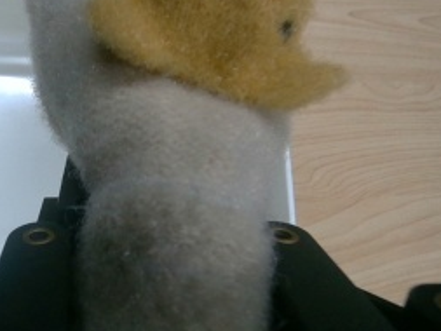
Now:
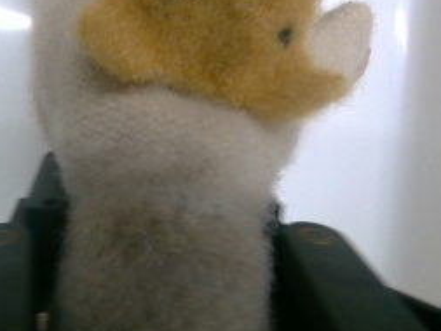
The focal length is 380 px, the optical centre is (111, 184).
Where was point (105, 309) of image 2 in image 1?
moved
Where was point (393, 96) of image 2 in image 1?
hidden
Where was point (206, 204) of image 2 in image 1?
moved
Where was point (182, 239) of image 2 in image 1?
moved
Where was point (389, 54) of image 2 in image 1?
hidden
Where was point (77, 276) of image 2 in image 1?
moved
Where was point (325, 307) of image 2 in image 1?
on the gripper
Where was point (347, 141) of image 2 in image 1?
hidden
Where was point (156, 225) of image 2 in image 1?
moved
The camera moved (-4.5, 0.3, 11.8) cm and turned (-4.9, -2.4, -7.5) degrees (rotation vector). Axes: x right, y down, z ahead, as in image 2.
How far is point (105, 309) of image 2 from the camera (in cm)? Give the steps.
In image 1: it moved, so can't triangulate
Estimated depth ≈ 6.8 cm
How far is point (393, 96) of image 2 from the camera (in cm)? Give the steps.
In image 1: hidden, so can't triangulate
Estimated depth ≈ 15.2 cm
